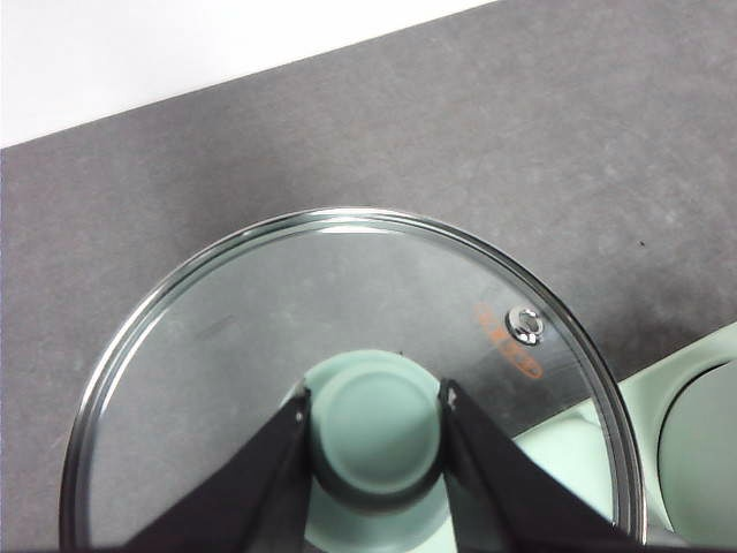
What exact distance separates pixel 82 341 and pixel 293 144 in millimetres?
223

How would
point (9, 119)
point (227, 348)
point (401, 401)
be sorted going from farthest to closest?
point (9, 119) > point (227, 348) > point (401, 401)

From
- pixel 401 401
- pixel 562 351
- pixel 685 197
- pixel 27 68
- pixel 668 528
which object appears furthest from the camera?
pixel 685 197

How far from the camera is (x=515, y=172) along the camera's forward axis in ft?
1.49

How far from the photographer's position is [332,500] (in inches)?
4.22

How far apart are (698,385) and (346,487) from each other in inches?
11.50

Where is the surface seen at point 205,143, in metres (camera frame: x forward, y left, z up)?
(0.443, 0.145, 0.113)

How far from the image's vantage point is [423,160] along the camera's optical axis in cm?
45.2

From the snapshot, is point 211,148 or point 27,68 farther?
point 211,148

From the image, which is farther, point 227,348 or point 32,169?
point 32,169

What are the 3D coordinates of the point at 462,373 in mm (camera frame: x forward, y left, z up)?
(366, -60, -68)

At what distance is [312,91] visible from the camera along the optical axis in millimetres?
475

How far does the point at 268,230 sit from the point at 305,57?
0.37m

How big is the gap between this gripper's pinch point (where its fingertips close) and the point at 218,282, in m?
0.08

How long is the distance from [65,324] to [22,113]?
0.17 metres

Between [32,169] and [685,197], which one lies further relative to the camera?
[685,197]

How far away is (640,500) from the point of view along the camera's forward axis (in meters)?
0.14

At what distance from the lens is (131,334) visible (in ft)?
0.50

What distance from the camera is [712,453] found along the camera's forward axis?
26.3 centimetres

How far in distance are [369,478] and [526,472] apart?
0.105ft

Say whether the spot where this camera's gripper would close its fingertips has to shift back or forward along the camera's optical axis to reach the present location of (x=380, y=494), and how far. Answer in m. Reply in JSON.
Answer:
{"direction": "back", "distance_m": 0.023}

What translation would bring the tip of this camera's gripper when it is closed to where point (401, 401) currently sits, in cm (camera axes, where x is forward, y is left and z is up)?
(-1.4, -0.4, 0.4)

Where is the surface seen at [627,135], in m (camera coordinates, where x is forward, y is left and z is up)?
(0.477, -0.227, 0.129)

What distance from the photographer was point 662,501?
29.5 centimetres

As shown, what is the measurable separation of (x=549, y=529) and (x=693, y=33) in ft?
2.06

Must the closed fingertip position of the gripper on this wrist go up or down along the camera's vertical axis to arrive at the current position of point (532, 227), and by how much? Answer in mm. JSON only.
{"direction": "up", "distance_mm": 70}

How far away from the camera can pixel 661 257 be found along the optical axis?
0.43 m
